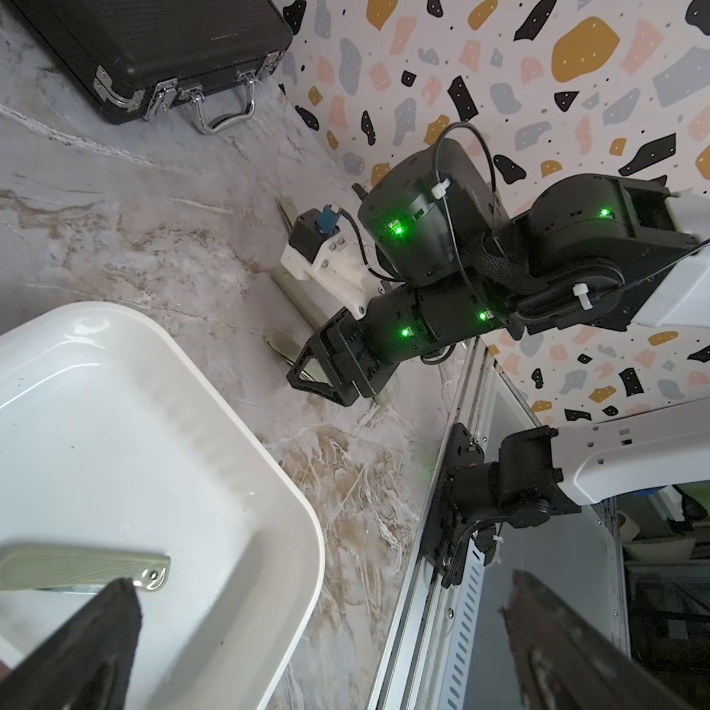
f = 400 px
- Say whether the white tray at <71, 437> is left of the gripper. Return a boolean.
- True
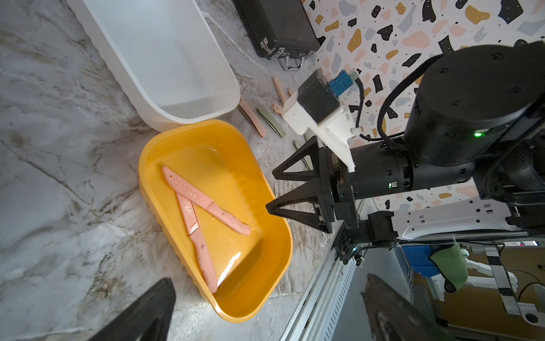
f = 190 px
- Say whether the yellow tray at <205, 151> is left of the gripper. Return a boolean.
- True
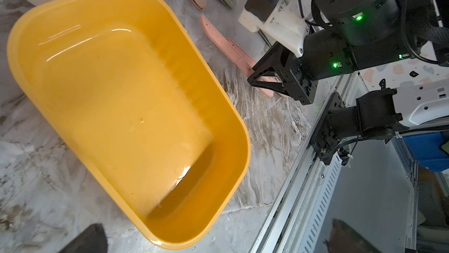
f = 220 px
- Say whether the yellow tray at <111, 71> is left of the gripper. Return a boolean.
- True
